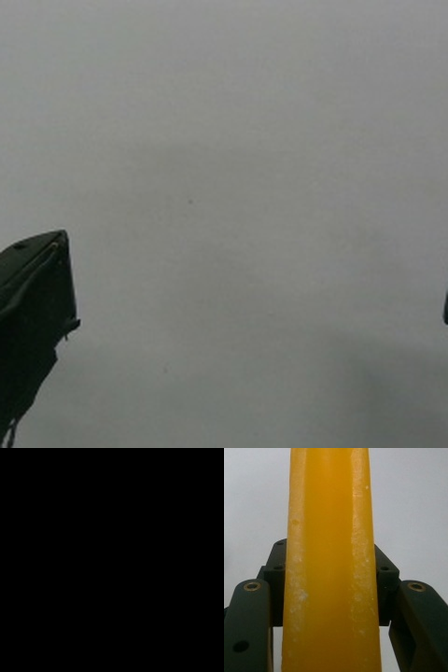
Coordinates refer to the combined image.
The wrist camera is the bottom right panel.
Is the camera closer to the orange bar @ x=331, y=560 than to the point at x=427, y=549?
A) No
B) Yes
B) Yes
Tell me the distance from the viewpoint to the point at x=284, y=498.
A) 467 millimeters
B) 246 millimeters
B) 246 millimeters
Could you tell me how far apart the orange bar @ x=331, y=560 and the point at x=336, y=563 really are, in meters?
0.002 meters
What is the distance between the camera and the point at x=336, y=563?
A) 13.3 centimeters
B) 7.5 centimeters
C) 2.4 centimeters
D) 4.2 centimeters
B) 7.5 centimeters
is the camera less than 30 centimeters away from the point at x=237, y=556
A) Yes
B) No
A) Yes
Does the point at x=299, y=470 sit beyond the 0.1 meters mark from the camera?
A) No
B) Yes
A) No
